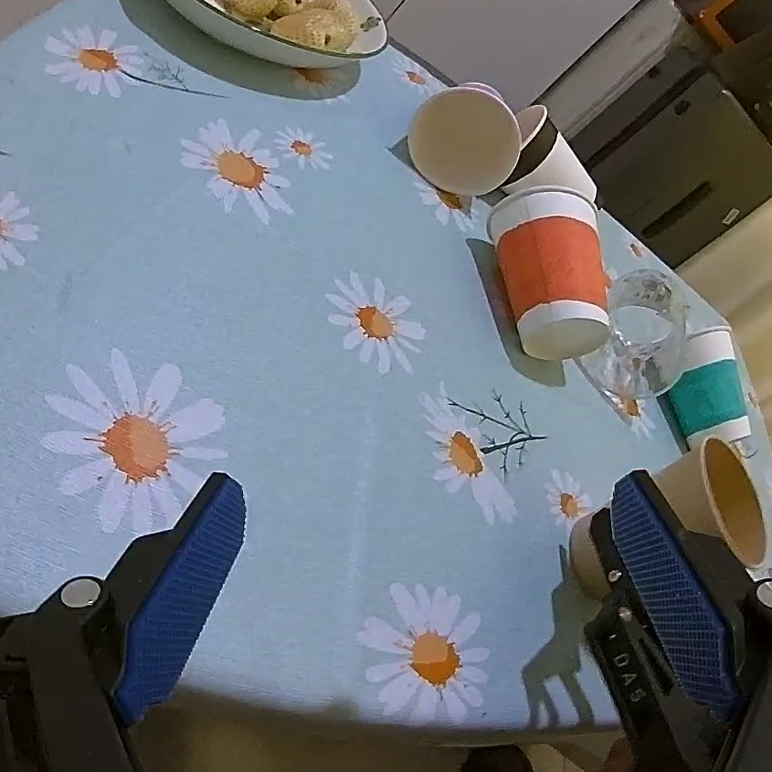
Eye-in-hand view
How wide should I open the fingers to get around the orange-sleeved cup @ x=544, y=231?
around 61 millimetres
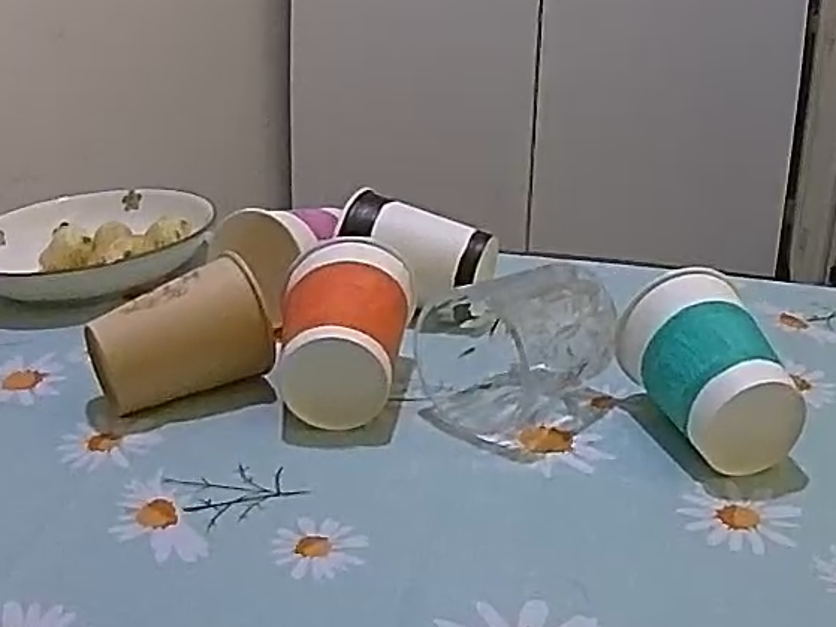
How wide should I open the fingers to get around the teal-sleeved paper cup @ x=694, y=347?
around 60 millimetres
